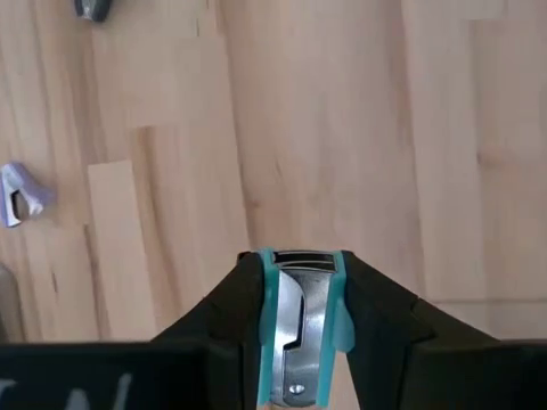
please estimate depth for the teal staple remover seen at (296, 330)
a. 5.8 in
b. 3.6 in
b
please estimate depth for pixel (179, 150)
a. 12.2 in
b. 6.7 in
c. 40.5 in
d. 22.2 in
a
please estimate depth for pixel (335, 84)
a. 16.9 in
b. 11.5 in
b
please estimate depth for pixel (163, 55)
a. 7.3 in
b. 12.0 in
b
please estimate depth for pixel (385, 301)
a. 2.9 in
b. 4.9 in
a
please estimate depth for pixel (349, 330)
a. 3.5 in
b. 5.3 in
a
